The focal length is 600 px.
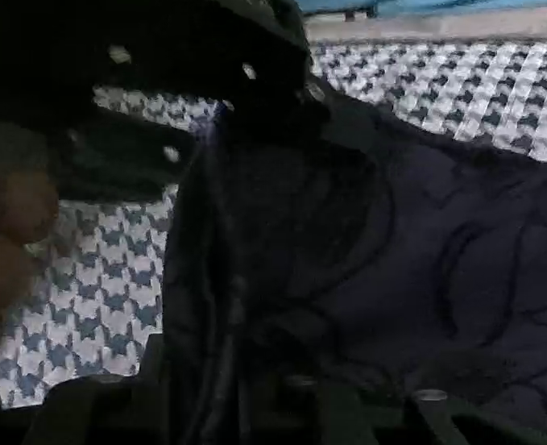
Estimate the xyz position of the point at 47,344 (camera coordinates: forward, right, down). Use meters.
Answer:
(0.297, -0.117, 0.065)

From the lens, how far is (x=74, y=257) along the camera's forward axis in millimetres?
359

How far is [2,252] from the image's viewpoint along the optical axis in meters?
0.138

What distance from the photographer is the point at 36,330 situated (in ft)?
1.005

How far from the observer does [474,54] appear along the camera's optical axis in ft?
1.367

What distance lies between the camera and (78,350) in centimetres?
28.8

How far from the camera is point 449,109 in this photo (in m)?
0.370

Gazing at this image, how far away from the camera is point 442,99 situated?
38.0 cm

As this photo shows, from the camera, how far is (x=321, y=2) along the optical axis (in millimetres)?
530

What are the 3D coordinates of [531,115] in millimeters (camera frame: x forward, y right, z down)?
(337, 157, -62)

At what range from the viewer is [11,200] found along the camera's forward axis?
143mm
